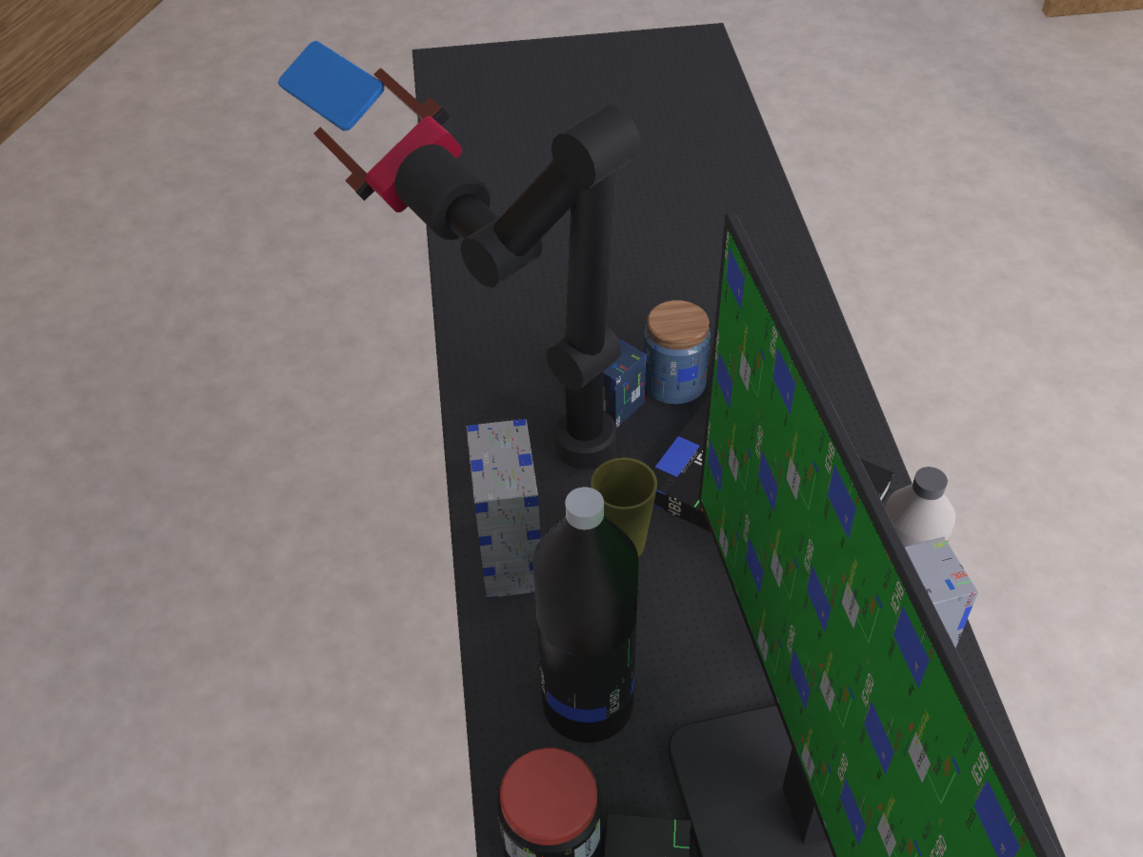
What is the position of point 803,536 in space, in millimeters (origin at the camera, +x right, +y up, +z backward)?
(168, -78, -880)

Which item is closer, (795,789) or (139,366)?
(795,789)

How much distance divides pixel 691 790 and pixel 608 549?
11.12 inches

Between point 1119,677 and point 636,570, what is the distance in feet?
5.138

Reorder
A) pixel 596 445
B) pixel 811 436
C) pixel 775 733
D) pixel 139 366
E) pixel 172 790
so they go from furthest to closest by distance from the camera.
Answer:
1. pixel 139 366
2. pixel 172 790
3. pixel 596 445
4. pixel 775 733
5. pixel 811 436

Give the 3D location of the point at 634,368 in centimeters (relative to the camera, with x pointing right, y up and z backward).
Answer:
(7.2, 6.7, -137.9)

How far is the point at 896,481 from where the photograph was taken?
4.453ft

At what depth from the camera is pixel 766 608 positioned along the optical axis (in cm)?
101.5

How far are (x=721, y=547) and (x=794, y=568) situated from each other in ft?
0.716

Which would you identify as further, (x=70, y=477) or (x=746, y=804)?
(x=70, y=477)

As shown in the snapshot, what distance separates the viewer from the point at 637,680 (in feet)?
3.924

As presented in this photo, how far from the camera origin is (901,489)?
1183 mm

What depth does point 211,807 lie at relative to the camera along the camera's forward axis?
2.074m

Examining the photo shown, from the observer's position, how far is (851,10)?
148.47 inches

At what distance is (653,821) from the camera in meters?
1.071

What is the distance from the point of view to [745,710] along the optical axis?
3.845 feet

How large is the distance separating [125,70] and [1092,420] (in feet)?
9.323
